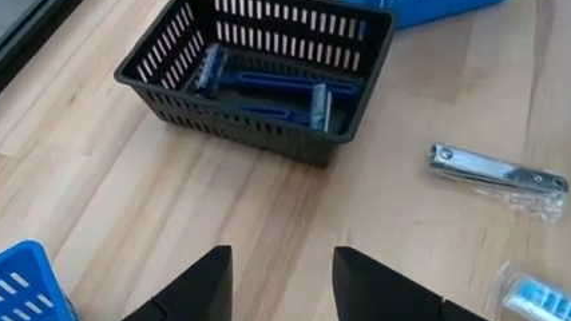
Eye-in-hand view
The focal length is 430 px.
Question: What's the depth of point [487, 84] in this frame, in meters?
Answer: 0.328

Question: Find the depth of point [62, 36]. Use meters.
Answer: 0.373

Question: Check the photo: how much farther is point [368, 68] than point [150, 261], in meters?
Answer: 0.064

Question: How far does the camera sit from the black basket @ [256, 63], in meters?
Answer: 0.342

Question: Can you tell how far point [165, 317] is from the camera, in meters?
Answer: 0.067

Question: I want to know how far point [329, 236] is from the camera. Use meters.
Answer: 0.260

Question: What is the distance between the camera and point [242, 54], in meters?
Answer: 0.347

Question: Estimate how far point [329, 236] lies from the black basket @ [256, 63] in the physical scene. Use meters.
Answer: 0.154

